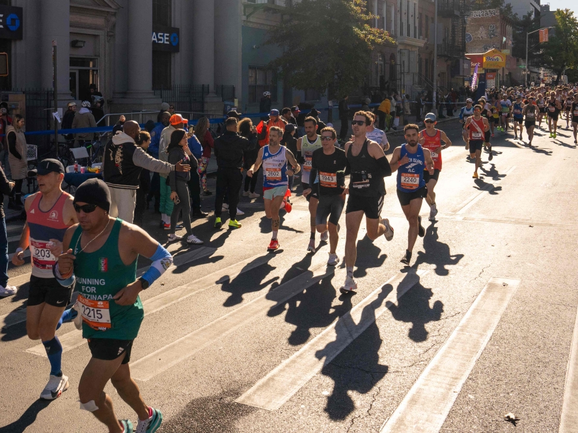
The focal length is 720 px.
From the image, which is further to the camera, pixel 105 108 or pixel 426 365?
pixel 105 108

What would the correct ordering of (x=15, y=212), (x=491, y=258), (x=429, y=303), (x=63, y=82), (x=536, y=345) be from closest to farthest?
(x=536, y=345)
(x=429, y=303)
(x=491, y=258)
(x=15, y=212)
(x=63, y=82)

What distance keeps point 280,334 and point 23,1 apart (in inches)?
727

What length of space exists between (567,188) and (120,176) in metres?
11.6

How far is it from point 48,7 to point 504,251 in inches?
660

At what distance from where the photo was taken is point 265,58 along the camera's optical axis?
117 ft

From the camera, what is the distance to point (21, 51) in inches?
873

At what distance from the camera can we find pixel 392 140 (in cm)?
3063

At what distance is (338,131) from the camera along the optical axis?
1350 inches

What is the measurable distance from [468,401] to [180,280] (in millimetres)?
4734

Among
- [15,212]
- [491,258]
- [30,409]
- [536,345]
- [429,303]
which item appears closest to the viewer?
[30,409]

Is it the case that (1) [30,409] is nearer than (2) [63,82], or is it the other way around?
(1) [30,409]

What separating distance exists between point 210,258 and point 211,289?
5.63 feet

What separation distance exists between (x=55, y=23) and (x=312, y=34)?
40.1 ft

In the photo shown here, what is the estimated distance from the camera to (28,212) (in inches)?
235

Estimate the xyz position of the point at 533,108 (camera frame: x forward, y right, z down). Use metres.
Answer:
(26.81, 9.08, -4.00)

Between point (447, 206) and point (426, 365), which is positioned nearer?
point (426, 365)

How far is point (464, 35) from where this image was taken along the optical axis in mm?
71222

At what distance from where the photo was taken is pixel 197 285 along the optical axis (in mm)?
9120

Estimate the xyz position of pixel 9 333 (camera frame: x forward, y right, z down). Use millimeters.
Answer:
(7252, -2792, 1167)

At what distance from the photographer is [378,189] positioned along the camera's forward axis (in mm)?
8865

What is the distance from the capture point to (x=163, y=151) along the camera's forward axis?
1258cm

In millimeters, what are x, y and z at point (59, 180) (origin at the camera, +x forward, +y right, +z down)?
(5896, -1864, -294)
